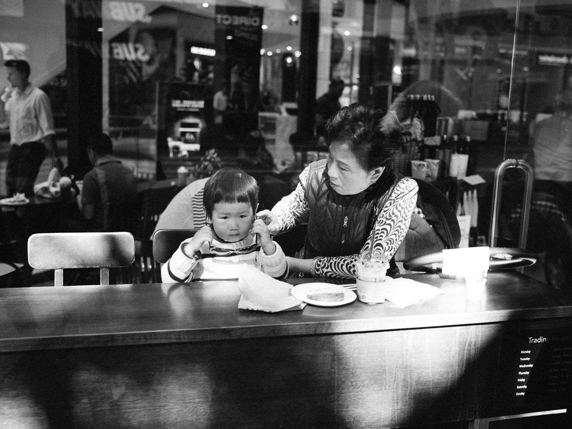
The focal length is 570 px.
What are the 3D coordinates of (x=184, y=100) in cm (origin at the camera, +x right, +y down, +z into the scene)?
(-122, -137, 681)

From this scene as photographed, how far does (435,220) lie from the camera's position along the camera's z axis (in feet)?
10.3

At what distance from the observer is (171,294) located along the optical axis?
75.0 inches

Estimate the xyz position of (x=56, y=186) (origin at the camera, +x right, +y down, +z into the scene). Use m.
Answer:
(-2.03, -0.25, 5.06)

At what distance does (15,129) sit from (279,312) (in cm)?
492

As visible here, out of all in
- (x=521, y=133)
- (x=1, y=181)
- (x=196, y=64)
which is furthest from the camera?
(x=196, y=64)

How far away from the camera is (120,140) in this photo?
6876 millimetres

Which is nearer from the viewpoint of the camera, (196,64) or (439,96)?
(439,96)

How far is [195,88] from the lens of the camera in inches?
275

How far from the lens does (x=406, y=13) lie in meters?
10.5

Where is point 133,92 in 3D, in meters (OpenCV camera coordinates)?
(-2.17, -1.73, 8.08)

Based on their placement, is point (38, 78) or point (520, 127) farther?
point (38, 78)

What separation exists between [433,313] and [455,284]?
1.27 feet

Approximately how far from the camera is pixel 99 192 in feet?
15.8

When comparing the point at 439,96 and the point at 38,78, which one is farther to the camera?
the point at 38,78

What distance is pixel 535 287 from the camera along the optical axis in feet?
6.80

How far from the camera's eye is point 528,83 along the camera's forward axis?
25.2 feet

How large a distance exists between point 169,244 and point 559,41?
19.8ft

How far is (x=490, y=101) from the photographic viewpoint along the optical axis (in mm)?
9315

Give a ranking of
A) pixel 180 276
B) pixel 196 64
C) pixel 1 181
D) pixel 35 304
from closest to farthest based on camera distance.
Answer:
pixel 35 304 < pixel 180 276 < pixel 1 181 < pixel 196 64

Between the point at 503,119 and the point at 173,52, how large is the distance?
16.7 ft

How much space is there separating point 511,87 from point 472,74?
27.2ft

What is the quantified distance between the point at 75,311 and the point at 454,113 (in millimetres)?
4425
